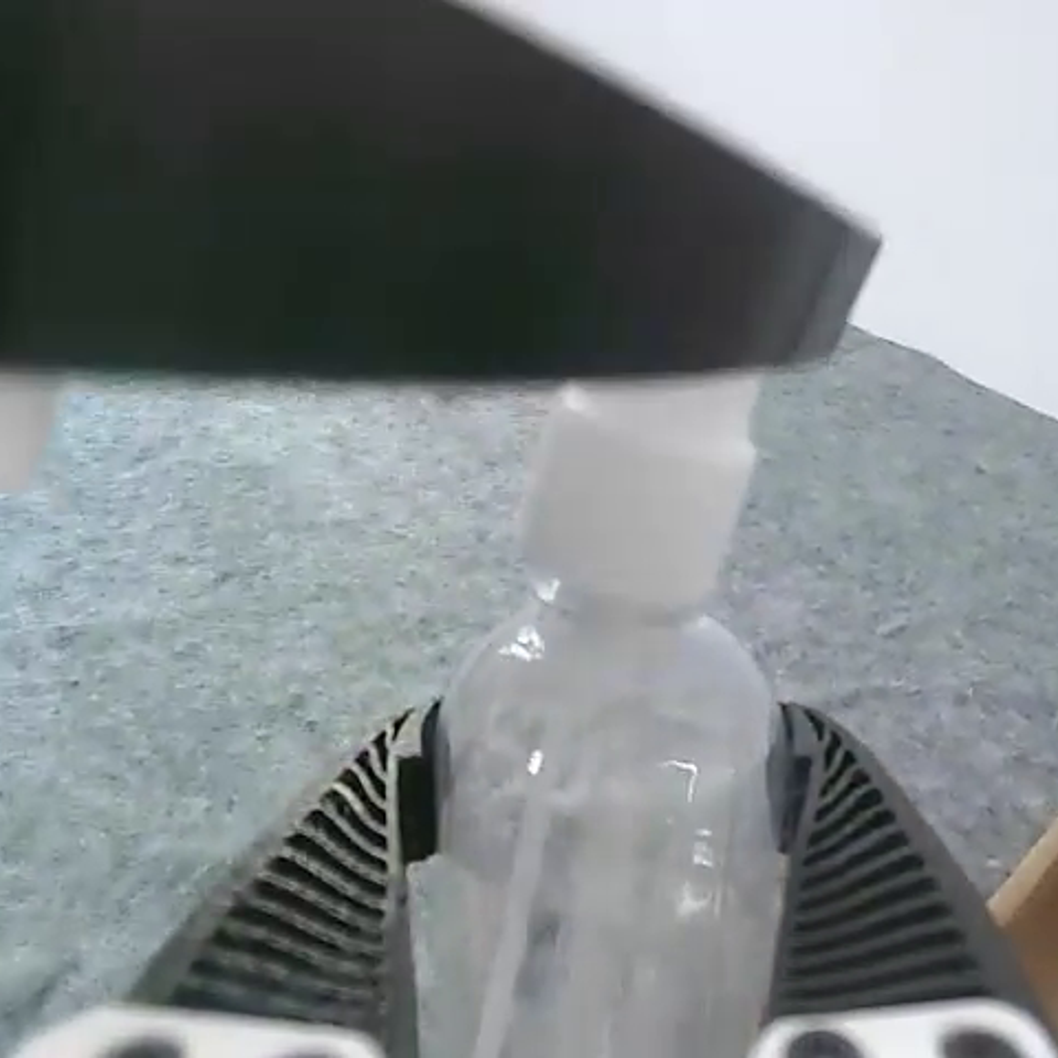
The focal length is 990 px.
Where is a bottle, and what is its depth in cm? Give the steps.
Position in the image: (605, 860)
Endpoints: (439, 716), (776, 716)
Size in pixels = 776 - 439 = 337 px
Real size ≈ 4.2 cm
Distance = focal length × real size / size in pixels = 990 × 4.2 / 337 = 12.3 cm
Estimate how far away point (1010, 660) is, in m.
0.311
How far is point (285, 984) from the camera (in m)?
0.081
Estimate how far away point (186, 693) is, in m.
0.287
